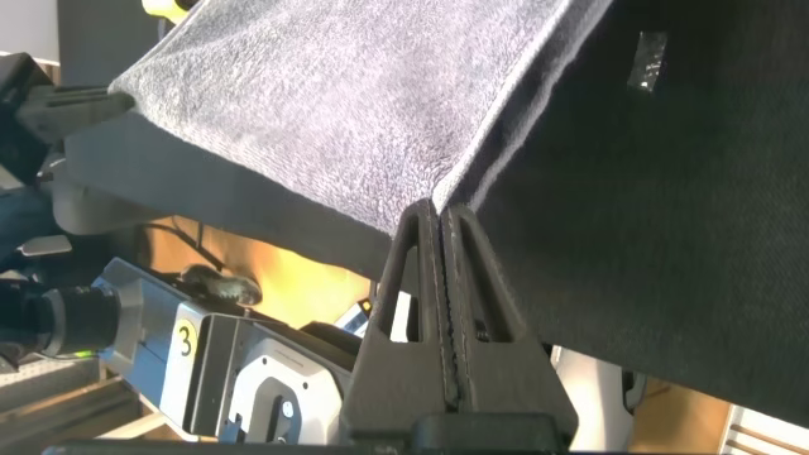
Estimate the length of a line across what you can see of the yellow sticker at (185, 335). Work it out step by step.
Actual size: about 4.3 cm
Endpoints: (185, 319), (185, 357)
Apparent size = 357 - 319 = 38 px
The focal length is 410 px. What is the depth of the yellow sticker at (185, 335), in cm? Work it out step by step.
Depth = focal length * actual size / apparent size = 410 * 4.3 / 38 = 46.4 cm
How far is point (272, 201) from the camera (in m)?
0.424
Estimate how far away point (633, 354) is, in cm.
24.5
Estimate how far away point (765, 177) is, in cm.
20.2
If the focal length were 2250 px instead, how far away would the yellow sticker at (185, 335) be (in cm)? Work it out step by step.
Depth = focal length * actual size / apparent size = 2250 * 4.3 / 38 = 254.6 cm
